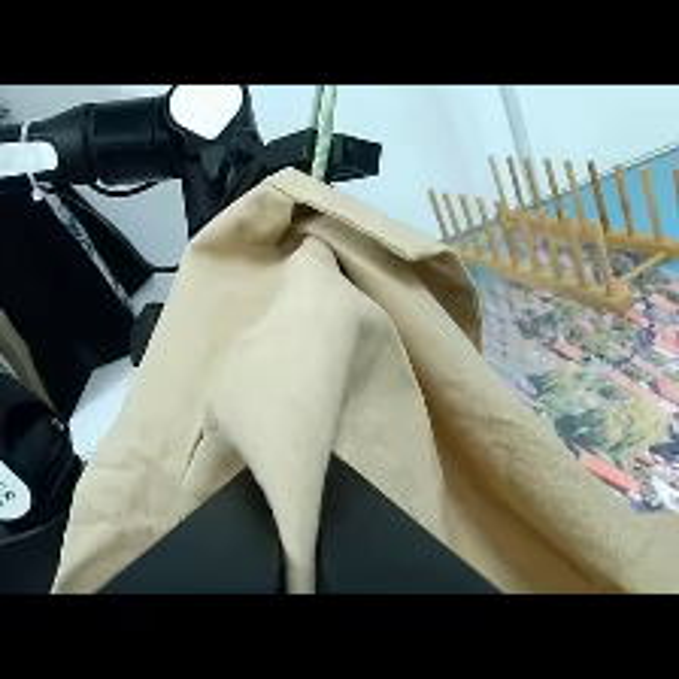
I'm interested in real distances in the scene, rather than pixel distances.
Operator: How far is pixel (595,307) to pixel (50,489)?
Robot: approx 58.1 centimeters
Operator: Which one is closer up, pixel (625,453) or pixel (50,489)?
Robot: Looks like pixel (625,453).
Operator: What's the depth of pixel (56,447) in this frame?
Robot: Depth: 66.6 centimeters.
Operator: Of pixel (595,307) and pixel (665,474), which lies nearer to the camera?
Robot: Closer: pixel (665,474)
